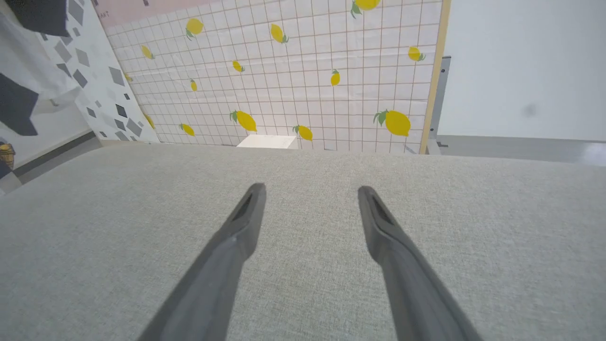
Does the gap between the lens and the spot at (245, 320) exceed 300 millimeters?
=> No.
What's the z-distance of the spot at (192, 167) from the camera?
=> About 362 millimeters.
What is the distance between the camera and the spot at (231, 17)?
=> About 768 millimeters.
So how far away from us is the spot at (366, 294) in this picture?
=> About 164 millimeters.
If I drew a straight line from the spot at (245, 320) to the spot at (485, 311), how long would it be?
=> About 158 millimeters.
